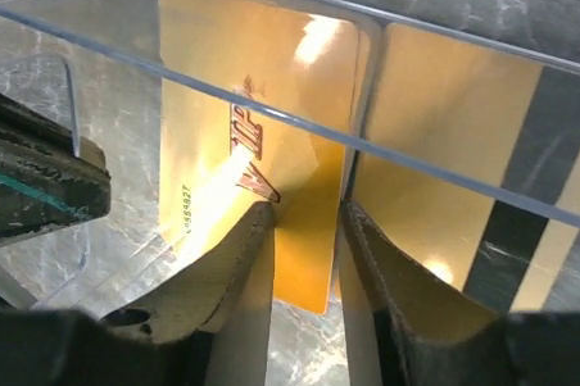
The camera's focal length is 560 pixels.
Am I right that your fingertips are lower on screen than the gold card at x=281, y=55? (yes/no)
Yes
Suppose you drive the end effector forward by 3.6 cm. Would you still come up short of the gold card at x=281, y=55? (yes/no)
No
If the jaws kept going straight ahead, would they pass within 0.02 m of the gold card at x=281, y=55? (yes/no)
No
